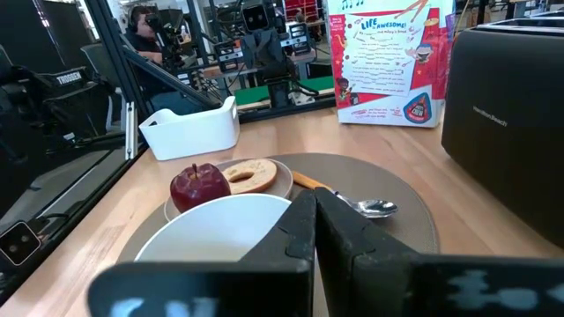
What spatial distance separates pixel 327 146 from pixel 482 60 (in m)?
0.275

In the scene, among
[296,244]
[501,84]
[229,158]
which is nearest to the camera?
[296,244]

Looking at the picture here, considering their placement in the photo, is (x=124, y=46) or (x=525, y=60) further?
(x=124, y=46)

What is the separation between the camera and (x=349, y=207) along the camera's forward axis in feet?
0.283

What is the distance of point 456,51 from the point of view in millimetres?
350

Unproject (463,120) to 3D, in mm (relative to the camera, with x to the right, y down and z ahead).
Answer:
(225, -47, 350)

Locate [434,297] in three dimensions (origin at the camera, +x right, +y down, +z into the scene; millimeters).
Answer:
(19, 18, 36)

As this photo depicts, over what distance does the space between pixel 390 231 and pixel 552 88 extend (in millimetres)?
185

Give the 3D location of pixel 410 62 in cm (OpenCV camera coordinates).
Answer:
(22.3, -16.4, 48.9)

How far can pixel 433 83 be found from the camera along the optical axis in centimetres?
47.9

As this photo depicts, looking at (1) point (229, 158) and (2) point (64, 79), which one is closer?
(1) point (229, 158)

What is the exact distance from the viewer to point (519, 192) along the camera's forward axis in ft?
0.892

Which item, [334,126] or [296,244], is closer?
[296,244]

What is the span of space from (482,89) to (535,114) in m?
0.069

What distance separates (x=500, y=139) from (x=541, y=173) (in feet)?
0.160

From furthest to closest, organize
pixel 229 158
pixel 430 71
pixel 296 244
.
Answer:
1. pixel 229 158
2. pixel 430 71
3. pixel 296 244

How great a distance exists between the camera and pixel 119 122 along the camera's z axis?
83.4 cm

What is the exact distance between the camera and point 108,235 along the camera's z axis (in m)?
0.396

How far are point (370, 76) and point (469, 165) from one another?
0.258 m

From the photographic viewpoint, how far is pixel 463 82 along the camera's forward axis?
34.0cm

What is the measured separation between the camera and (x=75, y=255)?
367mm

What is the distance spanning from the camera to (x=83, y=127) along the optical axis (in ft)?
2.569

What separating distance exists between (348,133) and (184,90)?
418mm
